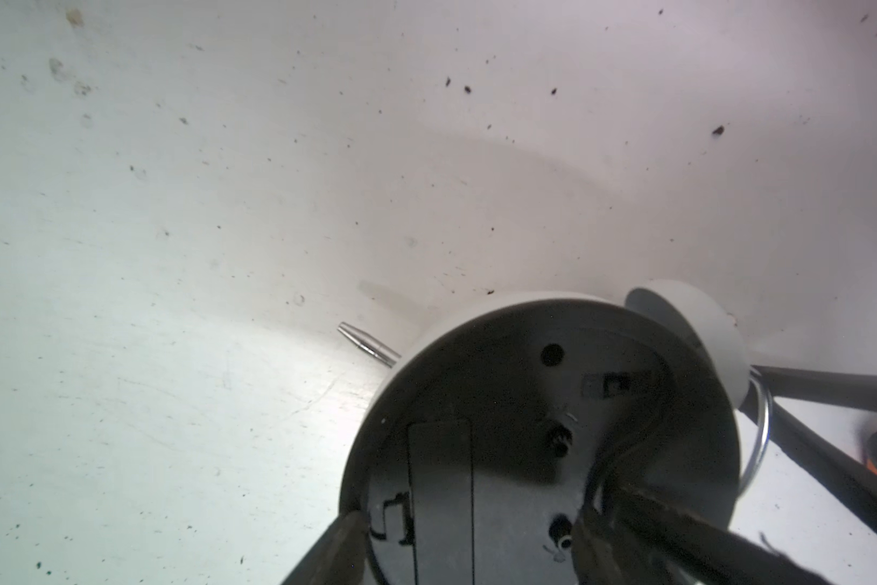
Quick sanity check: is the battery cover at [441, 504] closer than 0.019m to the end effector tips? Yes
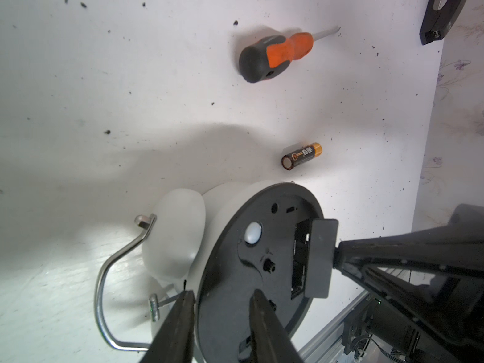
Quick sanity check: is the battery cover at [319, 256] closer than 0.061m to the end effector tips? No
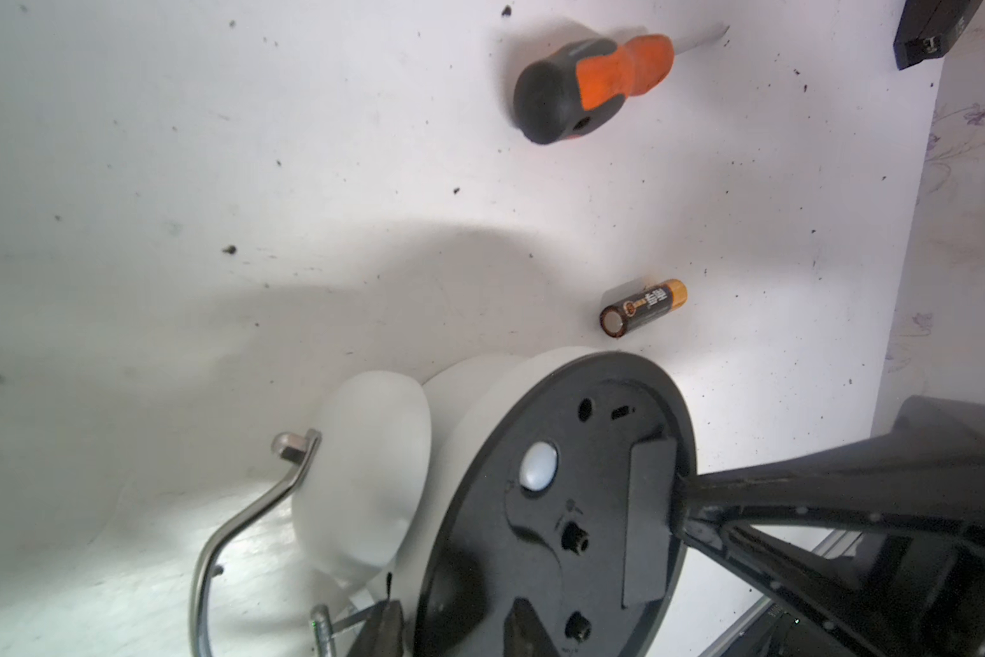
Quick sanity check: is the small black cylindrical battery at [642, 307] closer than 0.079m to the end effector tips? No
